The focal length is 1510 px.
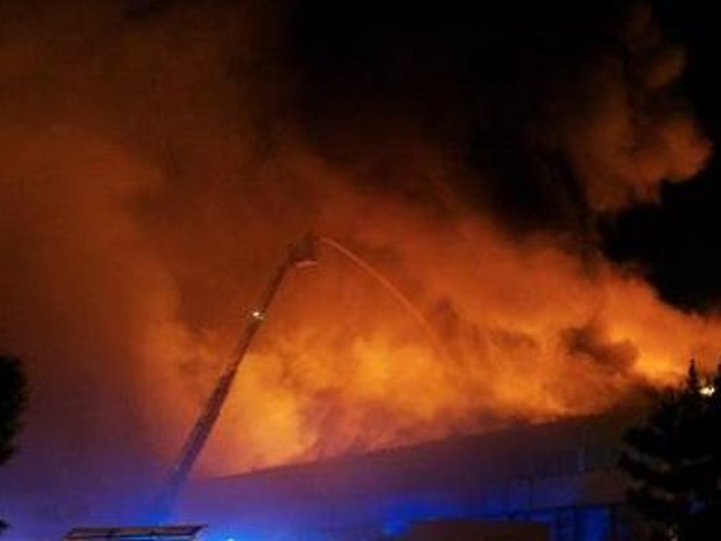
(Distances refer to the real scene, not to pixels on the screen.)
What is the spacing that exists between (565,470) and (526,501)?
2.22 metres

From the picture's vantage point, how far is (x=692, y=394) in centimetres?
1515

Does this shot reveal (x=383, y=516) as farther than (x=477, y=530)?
Yes

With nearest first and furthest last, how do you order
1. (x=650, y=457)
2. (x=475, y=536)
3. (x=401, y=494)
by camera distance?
(x=650, y=457) < (x=475, y=536) < (x=401, y=494)

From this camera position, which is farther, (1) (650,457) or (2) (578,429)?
(2) (578,429)

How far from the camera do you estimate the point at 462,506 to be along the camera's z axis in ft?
214

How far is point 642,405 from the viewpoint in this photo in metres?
62.0

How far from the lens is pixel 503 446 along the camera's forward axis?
65487mm

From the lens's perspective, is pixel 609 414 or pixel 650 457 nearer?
pixel 650 457

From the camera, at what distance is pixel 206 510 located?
78101 millimetres

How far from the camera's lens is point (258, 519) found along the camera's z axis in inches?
2963

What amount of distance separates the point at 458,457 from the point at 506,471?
11.4ft

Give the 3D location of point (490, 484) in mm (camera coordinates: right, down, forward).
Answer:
(5552, 9189, 64420)

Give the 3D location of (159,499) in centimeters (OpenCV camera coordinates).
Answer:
(-1013, 1153, 7642)

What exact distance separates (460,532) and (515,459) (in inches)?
319

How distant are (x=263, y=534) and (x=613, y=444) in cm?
2180

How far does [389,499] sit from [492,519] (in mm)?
8453

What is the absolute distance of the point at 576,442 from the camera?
62108 mm

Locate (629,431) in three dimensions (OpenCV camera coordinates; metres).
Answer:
(2.69, 1.61, 14.96)

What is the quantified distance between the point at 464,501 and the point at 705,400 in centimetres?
5080

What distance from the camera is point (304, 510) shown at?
2853 inches

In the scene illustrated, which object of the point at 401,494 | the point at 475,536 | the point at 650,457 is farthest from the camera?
the point at 401,494

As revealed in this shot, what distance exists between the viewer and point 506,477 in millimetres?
63895
